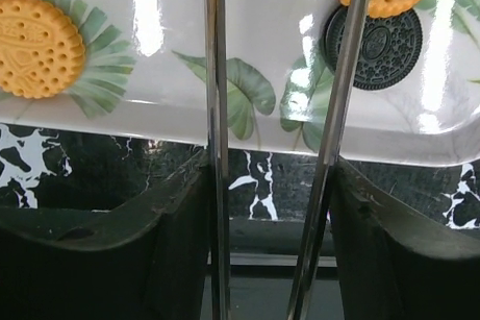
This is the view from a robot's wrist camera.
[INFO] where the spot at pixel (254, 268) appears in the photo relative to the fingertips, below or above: Below.
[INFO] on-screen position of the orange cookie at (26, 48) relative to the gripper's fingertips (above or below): Above.
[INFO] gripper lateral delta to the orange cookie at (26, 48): Left by 11.0 centimeters.
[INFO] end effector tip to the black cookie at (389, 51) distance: 8.0 centimeters.
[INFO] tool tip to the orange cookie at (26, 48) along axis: 5.2 centimeters.
